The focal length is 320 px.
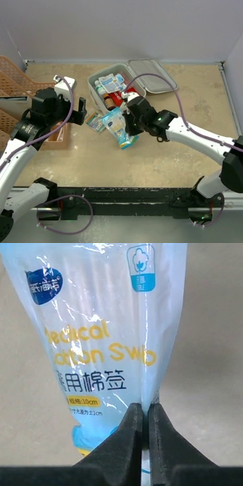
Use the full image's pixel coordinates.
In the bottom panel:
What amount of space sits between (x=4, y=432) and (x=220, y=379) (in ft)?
0.726

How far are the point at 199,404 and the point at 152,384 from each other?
0.149m

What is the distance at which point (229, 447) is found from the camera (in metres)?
0.269

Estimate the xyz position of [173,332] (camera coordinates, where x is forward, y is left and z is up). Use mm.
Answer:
(131, -22, 13)

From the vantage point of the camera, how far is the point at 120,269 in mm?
129

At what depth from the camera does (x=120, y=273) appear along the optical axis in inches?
5.09

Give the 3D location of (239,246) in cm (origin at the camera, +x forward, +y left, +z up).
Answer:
(24.2, -9.1, 9.1)

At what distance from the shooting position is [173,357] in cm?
27.1

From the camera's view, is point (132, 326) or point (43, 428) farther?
point (43, 428)

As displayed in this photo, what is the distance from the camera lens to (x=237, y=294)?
0.813ft

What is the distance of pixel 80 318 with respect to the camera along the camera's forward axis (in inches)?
5.66

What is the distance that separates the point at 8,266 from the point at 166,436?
0.105 m

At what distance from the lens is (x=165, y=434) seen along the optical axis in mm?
100

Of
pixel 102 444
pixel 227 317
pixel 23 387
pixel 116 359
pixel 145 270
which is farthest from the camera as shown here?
pixel 23 387

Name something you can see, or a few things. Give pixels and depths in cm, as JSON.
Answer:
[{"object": "blue swab pouch", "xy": [96, 305], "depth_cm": 13.9}]

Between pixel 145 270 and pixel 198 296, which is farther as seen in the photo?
pixel 198 296

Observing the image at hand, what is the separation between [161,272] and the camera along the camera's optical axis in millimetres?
123

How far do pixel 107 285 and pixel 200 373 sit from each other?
15.7 centimetres
